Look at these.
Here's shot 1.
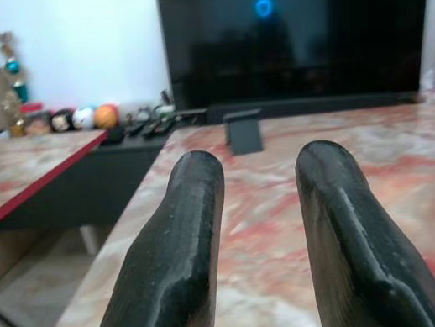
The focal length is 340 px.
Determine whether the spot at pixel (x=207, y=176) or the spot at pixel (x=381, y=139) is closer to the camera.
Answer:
the spot at pixel (x=207, y=176)
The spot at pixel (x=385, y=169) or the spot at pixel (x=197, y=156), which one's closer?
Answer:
the spot at pixel (x=197, y=156)
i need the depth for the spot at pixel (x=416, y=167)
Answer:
51.4 centimeters
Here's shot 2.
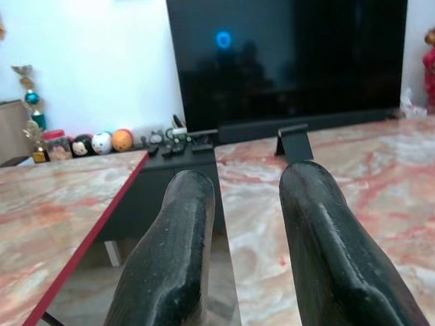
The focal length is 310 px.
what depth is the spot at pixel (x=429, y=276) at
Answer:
33.0 centimeters
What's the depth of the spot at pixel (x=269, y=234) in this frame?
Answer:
45.4 centimeters
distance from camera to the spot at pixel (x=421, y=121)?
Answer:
89.7 centimeters
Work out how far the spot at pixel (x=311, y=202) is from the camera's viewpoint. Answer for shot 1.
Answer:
9.1 centimeters
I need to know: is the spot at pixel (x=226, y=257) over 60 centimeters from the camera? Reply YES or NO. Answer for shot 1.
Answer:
NO
